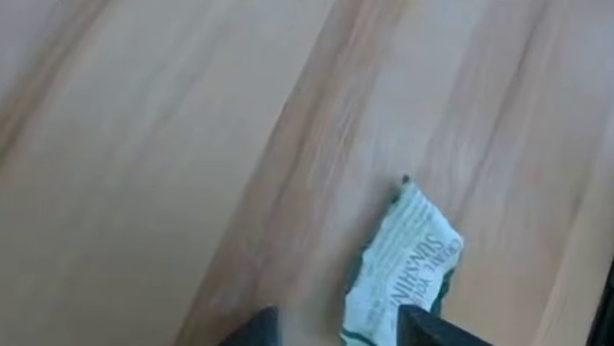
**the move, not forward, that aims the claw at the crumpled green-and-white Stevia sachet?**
right 1.8 centimetres; up 0.6 centimetres

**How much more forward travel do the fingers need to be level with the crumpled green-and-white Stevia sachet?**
~0.9 centimetres

